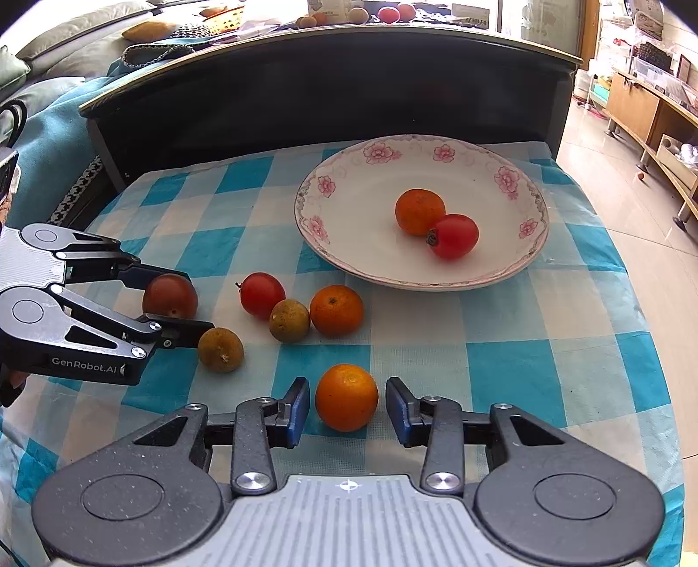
line length the surface at (370, 228) to the surface at (276, 451) - 17 centimetres.
Euclidean the surface at (499, 374)–the surface at (369, 387) - 8 centimetres.
the surface at (489, 212) camera range - 23 centimetres.
depth diff the surface at (370, 228) - the surface at (276, 451) - 8 centimetres.
nearer to lens (the surface at (537, 174) / the surface at (323, 229)) - The surface at (323, 229).
